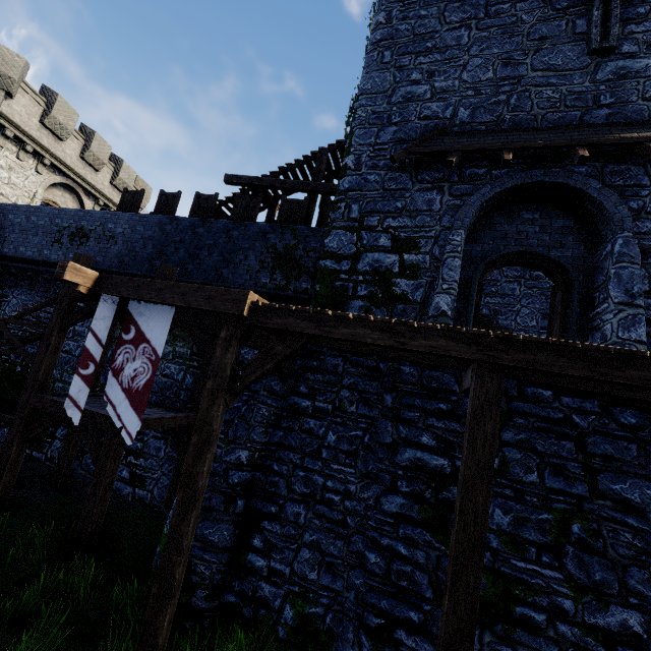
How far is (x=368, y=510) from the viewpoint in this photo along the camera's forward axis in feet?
20.2

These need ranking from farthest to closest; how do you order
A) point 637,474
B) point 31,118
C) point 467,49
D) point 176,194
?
1. point 31,118
2. point 176,194
3. point 467,49
4. point 637,474

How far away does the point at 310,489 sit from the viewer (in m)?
6.49

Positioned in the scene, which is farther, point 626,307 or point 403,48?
point 403,48

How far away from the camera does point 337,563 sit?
19.4 feet

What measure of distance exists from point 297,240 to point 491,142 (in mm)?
6298

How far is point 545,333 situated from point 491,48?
33.9ft

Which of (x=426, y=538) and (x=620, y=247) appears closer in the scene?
(x=426, y=538)

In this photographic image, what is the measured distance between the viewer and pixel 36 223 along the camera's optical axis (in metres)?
14.7

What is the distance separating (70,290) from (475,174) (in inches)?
440

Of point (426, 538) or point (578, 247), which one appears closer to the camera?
point (426, 538)

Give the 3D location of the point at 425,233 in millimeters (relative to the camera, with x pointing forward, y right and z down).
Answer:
(7863, 2420, -2224)

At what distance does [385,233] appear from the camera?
820 cm

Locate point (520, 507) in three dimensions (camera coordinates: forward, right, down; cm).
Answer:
(555, 332, 310)

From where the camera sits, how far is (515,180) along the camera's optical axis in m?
7.39

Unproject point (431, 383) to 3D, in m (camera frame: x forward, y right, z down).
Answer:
(6.68, 2.18, 1.20)

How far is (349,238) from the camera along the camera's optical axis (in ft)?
27.8

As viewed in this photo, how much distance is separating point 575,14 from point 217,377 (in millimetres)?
11825

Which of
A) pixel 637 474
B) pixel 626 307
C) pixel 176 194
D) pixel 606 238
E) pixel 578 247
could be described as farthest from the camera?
pixel 176 194

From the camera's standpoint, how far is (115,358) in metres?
6.50

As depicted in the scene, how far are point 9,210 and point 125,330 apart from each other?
14.9m

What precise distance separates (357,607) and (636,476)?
5161mm

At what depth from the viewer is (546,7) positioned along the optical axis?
8211 mm
